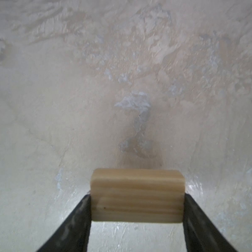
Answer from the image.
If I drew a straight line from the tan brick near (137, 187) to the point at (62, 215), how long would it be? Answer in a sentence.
Going straight from the tan brick near (137, 187) to the point at (62, 215) covers 9.9 cm.
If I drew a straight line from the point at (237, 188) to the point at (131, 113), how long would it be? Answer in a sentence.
Going straight from the point at (237, 188) to the point at (131, 113) covers 11.7 cm.
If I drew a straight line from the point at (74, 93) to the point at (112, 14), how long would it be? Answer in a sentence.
Going straight from the point at (74, 93) to the point at (112, 14) covers 7.6 cm.
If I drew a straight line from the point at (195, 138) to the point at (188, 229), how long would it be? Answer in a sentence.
Going straight from the point at (195, 138) to the point at (188, 229) covers 7.0 cm.
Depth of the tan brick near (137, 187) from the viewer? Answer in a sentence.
The estimated depth of the tan brick near (137, 187) from the camera is 8.9 cm.
